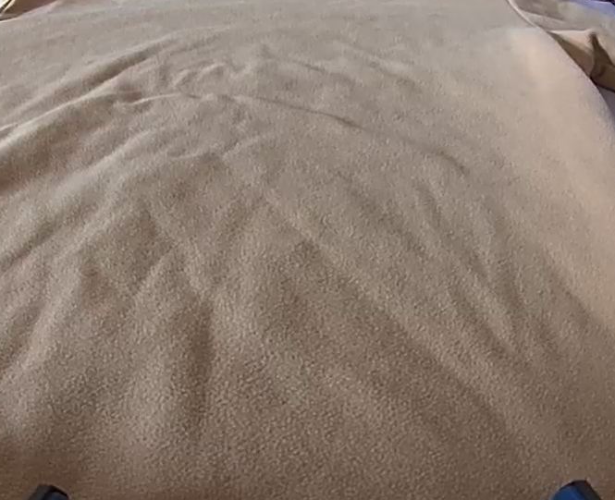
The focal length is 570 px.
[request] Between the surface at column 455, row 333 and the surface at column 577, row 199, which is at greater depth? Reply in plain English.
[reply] The surface at column 577, row 199 is further.
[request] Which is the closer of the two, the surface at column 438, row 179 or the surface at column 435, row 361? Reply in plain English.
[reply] The surface at column 435, row 361 sits closer.
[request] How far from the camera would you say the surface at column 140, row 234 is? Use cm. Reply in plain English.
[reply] It's roughly 16.8 centimetres from the lens.
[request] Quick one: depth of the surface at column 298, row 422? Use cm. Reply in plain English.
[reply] Estimated at 12.0 centimetres.
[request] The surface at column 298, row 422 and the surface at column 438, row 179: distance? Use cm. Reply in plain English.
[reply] Around 10.3 centimetres, point to point.
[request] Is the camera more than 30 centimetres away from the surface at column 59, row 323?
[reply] No.
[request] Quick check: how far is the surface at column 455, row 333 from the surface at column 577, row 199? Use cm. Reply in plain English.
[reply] ~7.9 centimetres
